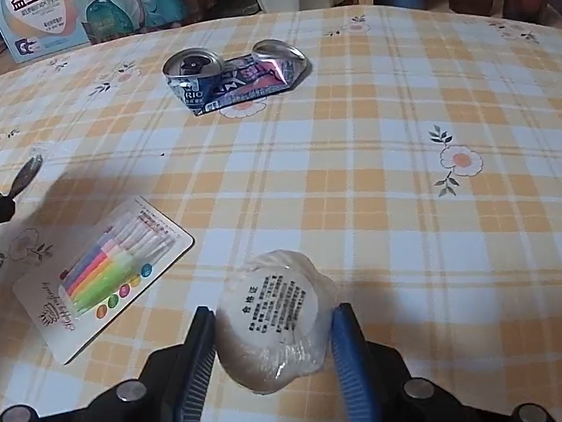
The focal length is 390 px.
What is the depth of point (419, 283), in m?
0.188
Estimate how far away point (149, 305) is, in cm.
20.4
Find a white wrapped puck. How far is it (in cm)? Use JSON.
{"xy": [274, 313], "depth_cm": 11.7}
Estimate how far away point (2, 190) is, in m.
0.305
